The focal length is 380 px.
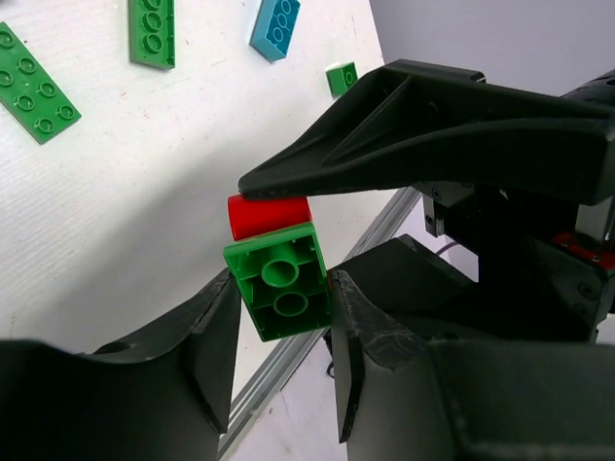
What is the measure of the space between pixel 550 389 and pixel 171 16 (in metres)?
0.35

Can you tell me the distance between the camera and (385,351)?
71 millimetres

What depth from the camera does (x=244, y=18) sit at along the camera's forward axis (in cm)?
36.8

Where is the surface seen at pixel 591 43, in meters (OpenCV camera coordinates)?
(0.356, -0.235, 0.485)

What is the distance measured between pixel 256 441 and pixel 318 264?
0.36 m

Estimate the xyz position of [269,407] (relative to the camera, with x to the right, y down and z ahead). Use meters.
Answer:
(-0.044, 0.201, 0.429)

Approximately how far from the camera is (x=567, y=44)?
0.50 meters

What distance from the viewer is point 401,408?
0.05m

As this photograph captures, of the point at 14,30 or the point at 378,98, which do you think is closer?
the point at 378,98

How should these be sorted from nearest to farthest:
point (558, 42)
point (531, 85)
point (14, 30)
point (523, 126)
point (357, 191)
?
point (523, 126) < point (357, 191) < point (14, 30) < point (558, 42) < point (531, 85)

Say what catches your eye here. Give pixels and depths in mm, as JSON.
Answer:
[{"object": "green brick", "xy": [278, 302], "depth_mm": 147}]

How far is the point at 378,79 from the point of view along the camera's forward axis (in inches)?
6.31

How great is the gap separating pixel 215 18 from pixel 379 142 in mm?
277

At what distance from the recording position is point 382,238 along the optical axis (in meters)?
0.61

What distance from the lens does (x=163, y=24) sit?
11.77 inches

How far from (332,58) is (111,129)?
0.30 metres

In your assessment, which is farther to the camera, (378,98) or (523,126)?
(378,98)

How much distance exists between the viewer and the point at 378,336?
0.08 meters
